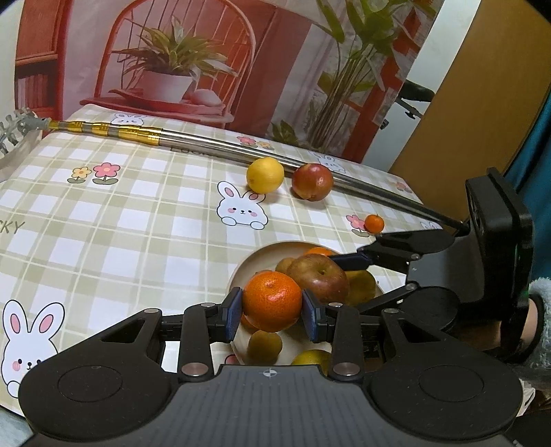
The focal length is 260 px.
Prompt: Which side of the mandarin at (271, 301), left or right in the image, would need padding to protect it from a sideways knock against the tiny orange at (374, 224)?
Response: right

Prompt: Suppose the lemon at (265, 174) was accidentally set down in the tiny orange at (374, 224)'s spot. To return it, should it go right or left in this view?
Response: left

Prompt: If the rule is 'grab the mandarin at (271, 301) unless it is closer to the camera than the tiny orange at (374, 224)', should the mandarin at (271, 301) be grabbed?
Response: no

